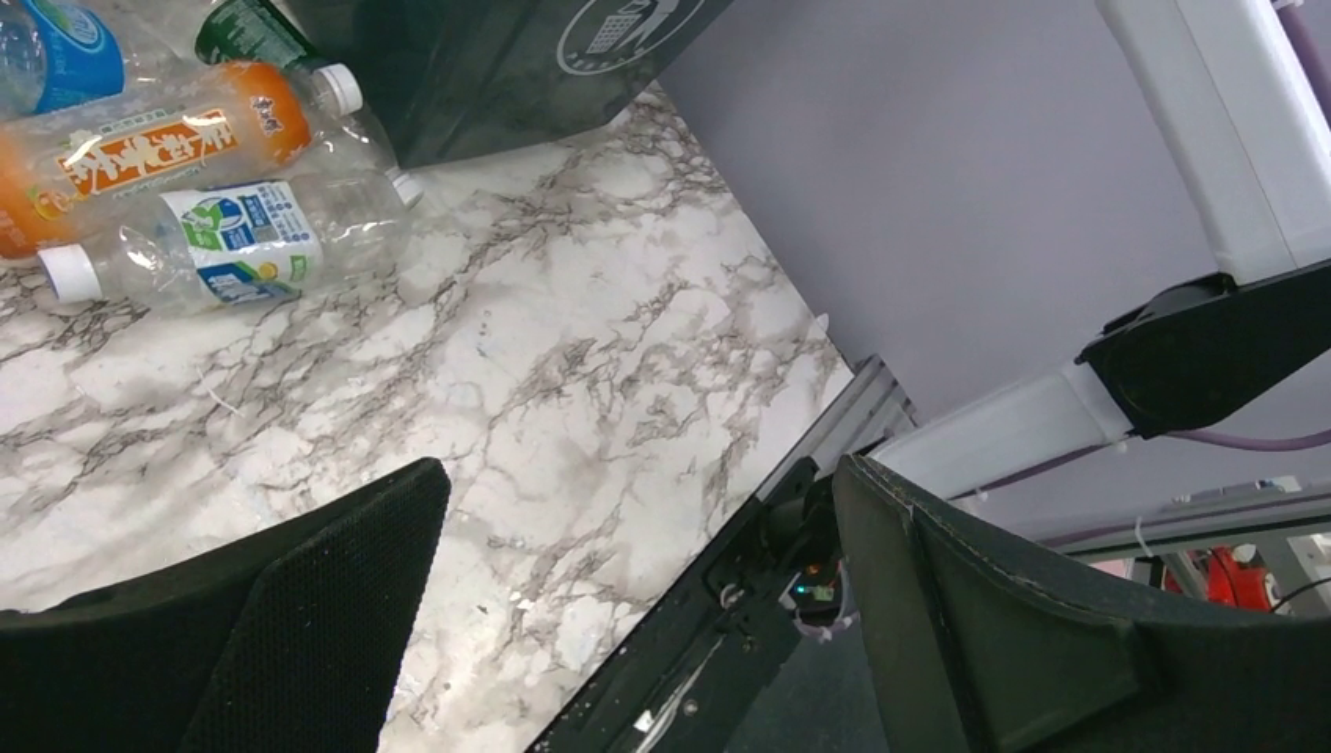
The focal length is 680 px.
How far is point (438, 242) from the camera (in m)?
0.553
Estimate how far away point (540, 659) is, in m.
0.490
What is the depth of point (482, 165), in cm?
60.4
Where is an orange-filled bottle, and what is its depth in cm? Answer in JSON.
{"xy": [201, 132], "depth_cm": 39.1}
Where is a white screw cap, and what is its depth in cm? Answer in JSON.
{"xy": [66, 265], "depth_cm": 36.2}
